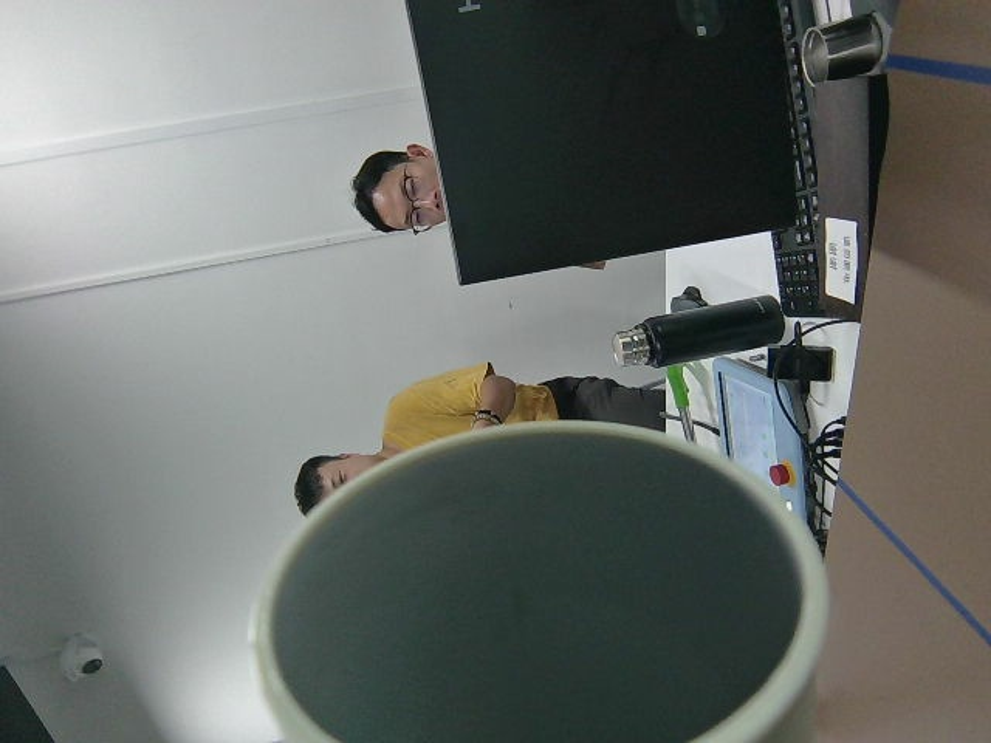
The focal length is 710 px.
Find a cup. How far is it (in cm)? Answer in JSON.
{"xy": [562, 581], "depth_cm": 14.0}
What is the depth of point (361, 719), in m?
0.126
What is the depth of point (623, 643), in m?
0.139
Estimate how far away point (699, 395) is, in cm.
130.2
